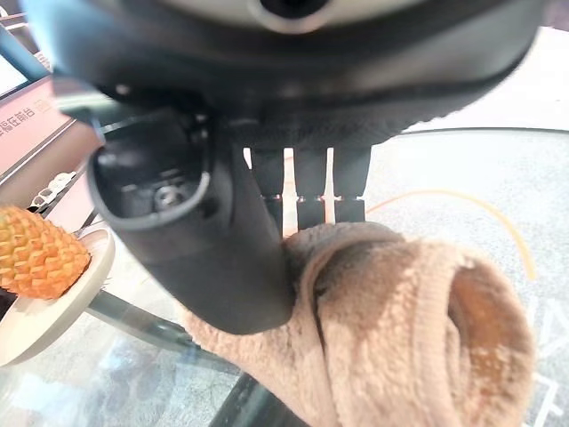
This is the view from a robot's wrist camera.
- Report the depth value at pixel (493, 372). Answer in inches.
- 2.8 inches, roughly.
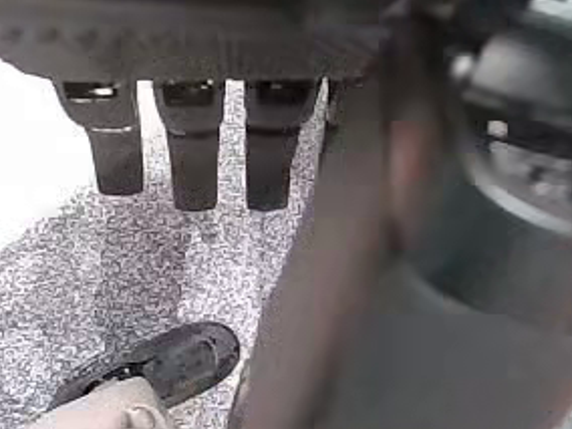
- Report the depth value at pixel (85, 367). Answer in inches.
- 21.7 inches, roughly.
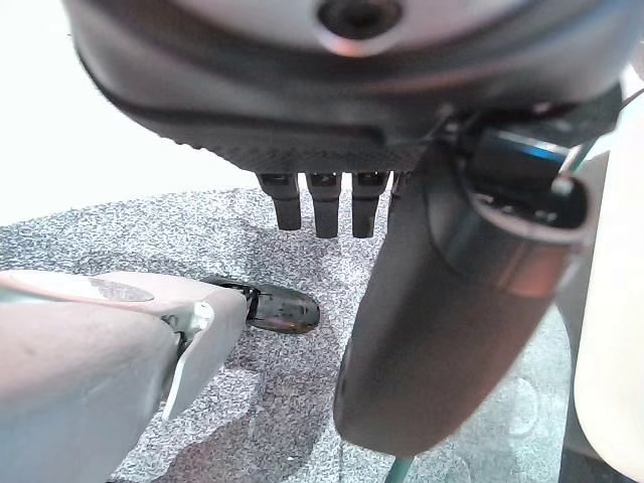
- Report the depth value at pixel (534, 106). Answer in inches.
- 2.0 inches, roughly.
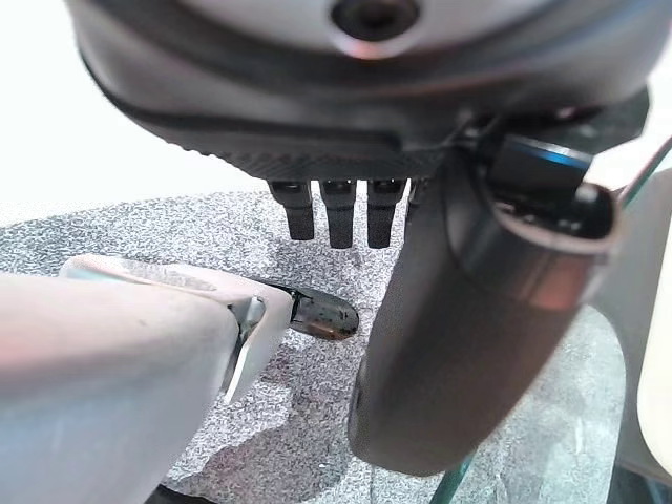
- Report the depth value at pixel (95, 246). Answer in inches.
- 16.9 inches, roughly.
